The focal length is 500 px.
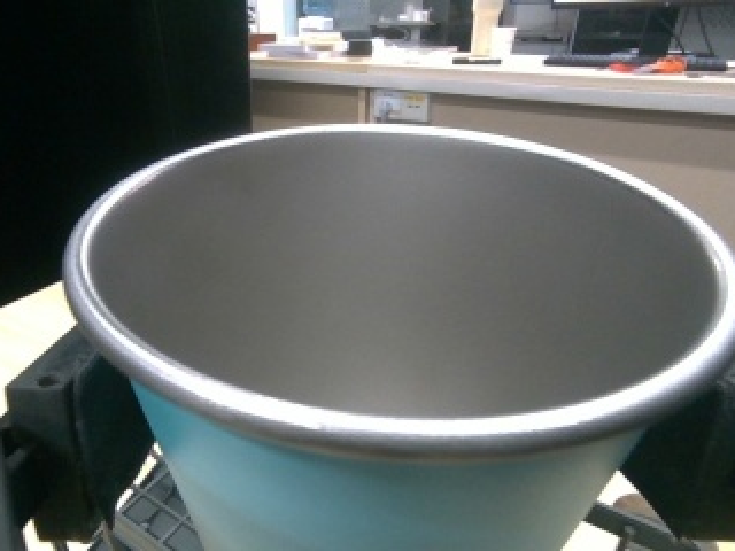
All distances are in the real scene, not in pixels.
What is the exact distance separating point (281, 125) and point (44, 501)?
1.785 metres

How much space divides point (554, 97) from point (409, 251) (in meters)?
1.334

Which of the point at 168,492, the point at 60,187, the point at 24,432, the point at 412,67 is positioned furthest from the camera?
the point at 412,67

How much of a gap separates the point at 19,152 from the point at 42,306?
719 millimetres

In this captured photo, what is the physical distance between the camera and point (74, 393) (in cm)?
6.3

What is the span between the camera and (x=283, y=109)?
1.705 meters

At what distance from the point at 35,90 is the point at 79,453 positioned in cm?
119.8

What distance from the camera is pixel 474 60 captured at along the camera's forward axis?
5.087 feet

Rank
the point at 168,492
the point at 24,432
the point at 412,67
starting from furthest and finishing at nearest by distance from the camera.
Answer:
the point at 412,67 > the point at 168,492 > the point at 24,432

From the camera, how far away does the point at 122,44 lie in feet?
3.688

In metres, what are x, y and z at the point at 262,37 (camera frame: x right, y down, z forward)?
(-0.431, -0.977, 2.011)

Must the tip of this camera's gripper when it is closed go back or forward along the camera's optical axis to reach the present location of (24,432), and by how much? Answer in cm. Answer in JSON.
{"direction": "back", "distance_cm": 4.9}

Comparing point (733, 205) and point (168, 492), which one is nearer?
point (168, 492)

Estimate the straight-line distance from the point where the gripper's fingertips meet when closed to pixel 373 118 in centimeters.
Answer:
154.2

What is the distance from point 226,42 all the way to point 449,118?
2.199 feet

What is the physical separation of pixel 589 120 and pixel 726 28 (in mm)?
3247

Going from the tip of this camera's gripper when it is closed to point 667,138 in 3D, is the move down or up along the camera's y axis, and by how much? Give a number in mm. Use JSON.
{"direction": "up", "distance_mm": 337}

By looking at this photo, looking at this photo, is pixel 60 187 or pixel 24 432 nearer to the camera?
pixel 24 432

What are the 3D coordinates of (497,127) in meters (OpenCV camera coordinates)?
(0.357, -0.413, 1.424)

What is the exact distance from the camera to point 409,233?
0.445 ft

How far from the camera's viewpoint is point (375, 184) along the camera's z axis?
13.2cm

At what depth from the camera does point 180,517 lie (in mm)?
234

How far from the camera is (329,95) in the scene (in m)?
1.607

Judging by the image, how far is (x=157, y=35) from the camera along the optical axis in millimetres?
1188

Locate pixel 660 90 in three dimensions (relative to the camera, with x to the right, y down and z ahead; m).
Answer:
(0.669, -0.426, 1.206)

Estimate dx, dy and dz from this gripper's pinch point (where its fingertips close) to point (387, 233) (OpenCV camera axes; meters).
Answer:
(0.006, -0.020, 0.025)

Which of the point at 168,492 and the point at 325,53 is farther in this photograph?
the point at 325,53
